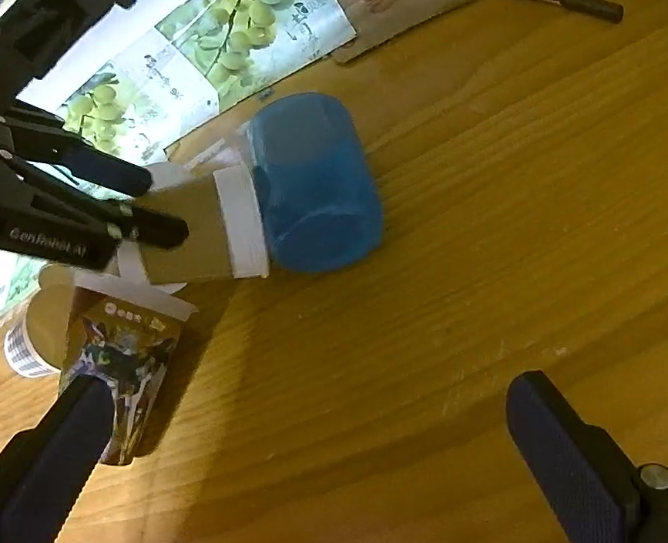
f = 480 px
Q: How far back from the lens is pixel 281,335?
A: 276 mm.
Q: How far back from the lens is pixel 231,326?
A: 297 mm.
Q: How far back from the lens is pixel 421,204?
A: 273 mm.
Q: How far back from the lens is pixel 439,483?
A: 195 mm.
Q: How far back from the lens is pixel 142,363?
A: 267 mm.
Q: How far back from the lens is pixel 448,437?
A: 204 mm.
